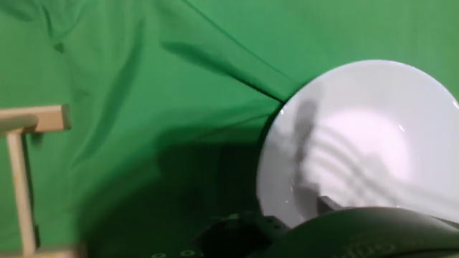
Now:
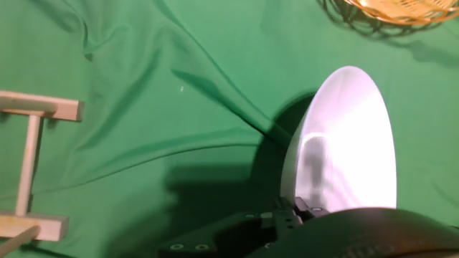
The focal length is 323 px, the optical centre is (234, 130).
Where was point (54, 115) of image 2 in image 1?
[36, 129]
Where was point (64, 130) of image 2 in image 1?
[54, 143]
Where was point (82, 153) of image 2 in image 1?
[81, 165]
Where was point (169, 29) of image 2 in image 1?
out of view
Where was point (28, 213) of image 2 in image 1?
[38, 249]
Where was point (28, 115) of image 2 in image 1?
[5, 135]
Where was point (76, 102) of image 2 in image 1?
[58, 107]
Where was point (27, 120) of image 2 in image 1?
[6, 142]
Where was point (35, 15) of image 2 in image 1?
out of view
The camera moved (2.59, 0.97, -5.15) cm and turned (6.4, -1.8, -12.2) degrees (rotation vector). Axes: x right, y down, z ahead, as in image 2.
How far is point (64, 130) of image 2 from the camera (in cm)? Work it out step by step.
Same point in image 1: (54, 143)
Lens distortion: small
Corrected for the turn = (54, 143) rotated by (-6.4, 1.8, 12.2) degrees = (64, 142)
Parallax in y = 142 - 130 = 12 px
Pixels from centre = 142 - 130 = 12 px
Depth = (focal length · move down - pixels from centre · move ahead) / parallax = (323 · 0.97 - 12 · (-5.15)) / 12 = (313.31 - (-61.8)) / 12 = 375.11 / 12 = 31.3 cm
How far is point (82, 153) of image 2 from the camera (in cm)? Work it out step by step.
Same point in image 1: (81, 165)
Lens distortion: small
Corrected for the turn = (81, 165) rotated by (-6.4, 1.8, 12.2) degrees = (84, 169)
Parallax in y = 169 - 153 = 16 px
Pixels from centre = 169 - 130 = 39 px
Depth = (focal length · move down - pixels from centre · move ahead) / parallax = (323 · 0.97 - 39 · (-5.15)) / 16 = (313.31 - (-200.85)) / 16 = 514.16 / 16 = 32.1 cm
